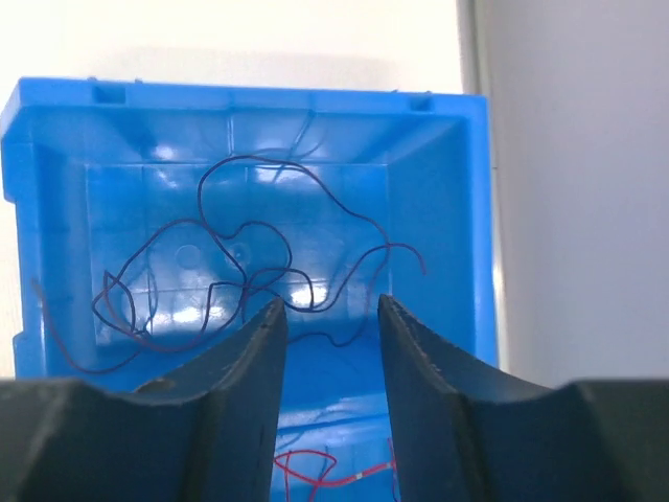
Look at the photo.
forward distance from the fingertips along the approach axis to the blue bin seen at 106,159 (inches): 4.8
the blue bin seen at 106,159 offset left or right of the gripper (inches): 5.5 left
